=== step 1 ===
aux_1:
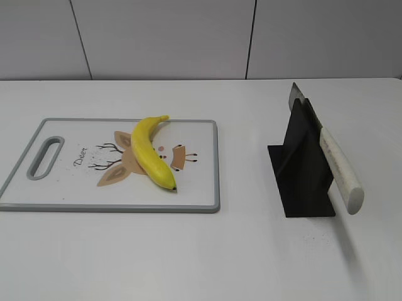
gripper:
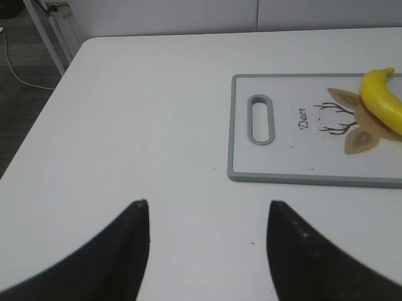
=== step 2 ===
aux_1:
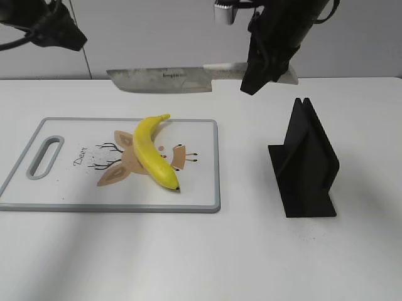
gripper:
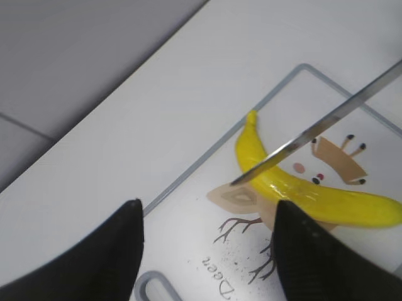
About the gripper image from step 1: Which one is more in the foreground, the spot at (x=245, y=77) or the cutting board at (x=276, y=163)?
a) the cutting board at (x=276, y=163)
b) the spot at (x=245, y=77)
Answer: a
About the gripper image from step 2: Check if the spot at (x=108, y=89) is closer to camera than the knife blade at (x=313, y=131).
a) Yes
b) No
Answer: b
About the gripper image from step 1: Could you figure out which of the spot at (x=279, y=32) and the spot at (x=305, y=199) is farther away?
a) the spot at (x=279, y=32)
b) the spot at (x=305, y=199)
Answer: a
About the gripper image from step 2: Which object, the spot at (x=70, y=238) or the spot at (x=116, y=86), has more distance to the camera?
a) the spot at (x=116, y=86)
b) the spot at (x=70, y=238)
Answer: a
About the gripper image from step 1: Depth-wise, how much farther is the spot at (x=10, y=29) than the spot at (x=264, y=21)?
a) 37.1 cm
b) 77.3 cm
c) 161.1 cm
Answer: c
